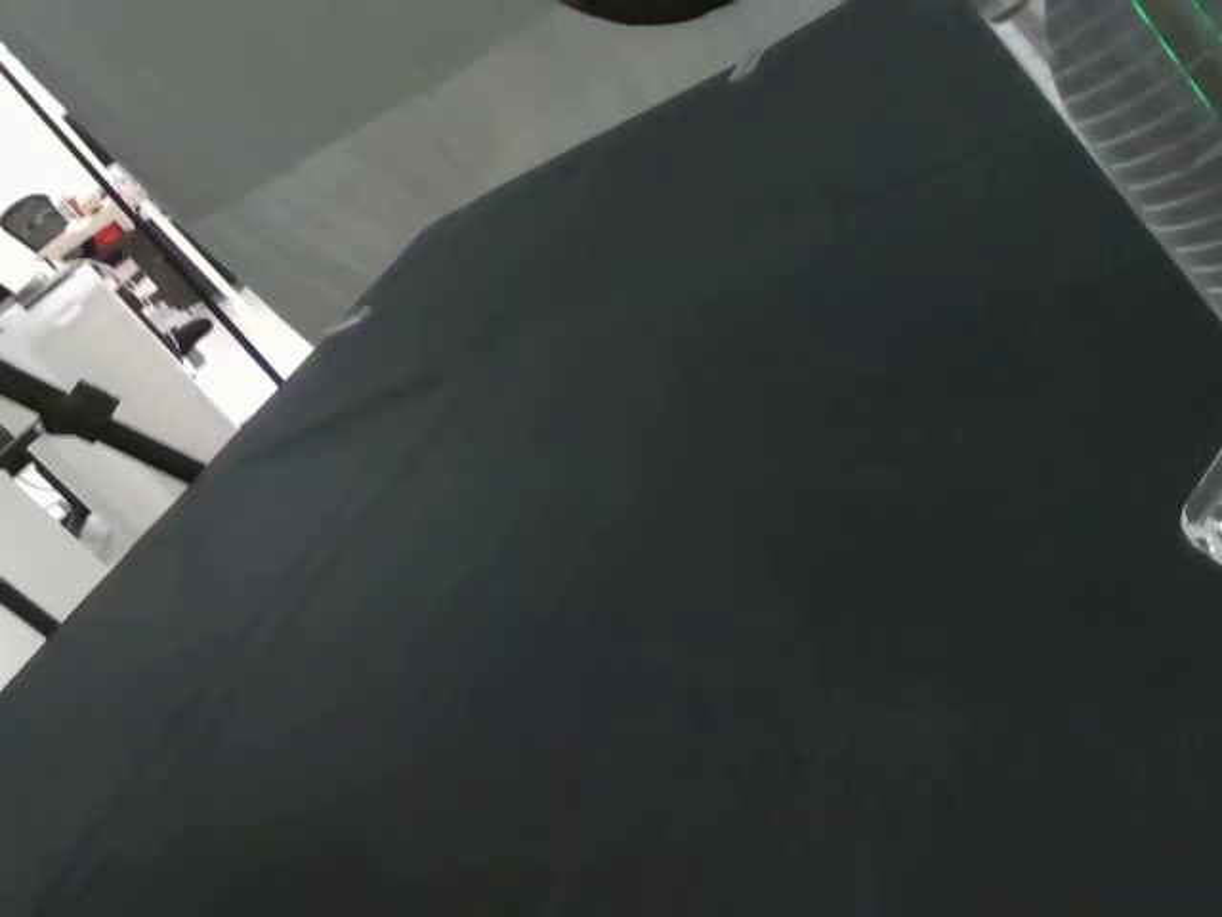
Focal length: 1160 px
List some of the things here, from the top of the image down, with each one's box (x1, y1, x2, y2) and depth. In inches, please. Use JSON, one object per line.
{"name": "white desk", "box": [36, 185, 147, 260], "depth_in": 135.2}
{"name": "black office chair", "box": [0, 195, 69, 252], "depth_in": 133.5}

